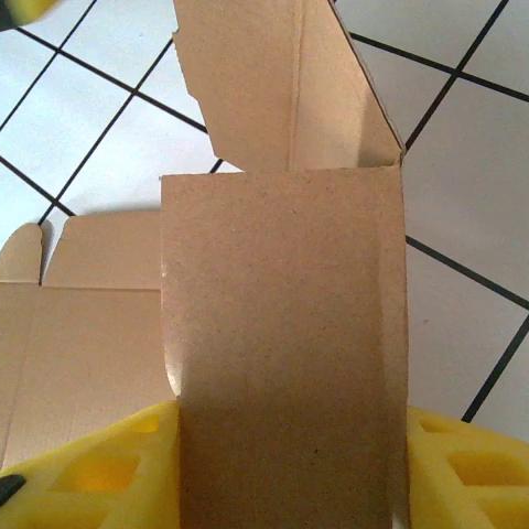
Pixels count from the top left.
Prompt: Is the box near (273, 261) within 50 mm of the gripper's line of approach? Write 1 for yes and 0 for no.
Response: 1

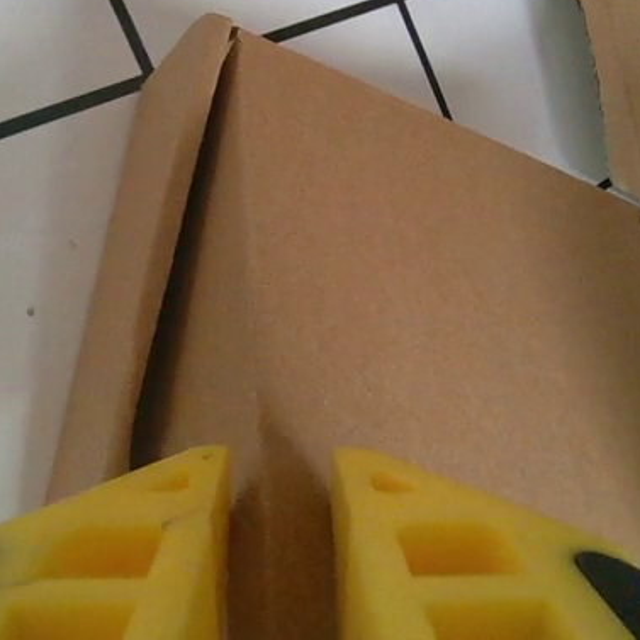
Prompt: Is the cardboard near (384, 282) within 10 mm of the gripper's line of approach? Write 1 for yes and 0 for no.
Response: 0

